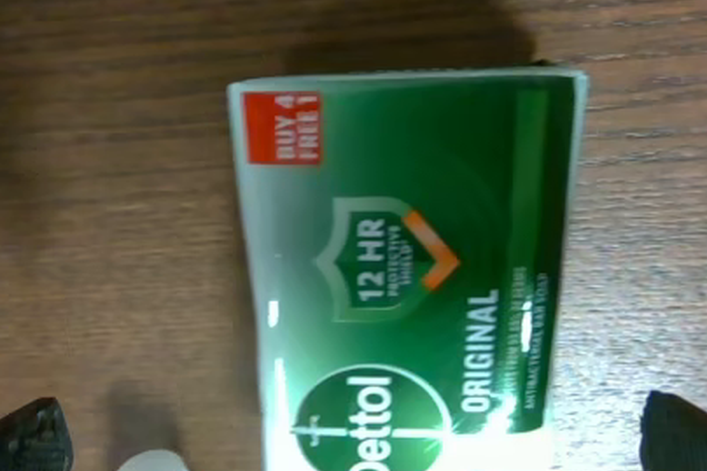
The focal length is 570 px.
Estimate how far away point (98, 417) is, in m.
0.140
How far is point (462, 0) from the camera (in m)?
0.108
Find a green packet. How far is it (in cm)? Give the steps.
Position in the image: (405, 168)
Edges: (254, 298), (557, 298)
Size in pixels = 557 - 254 = 303 px
Physical size ≈ 5.1 cm
Depth = focal length * physical size / size in pixels = 570 * 5.1 / 303 = 9.6 cm
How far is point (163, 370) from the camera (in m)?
0.135
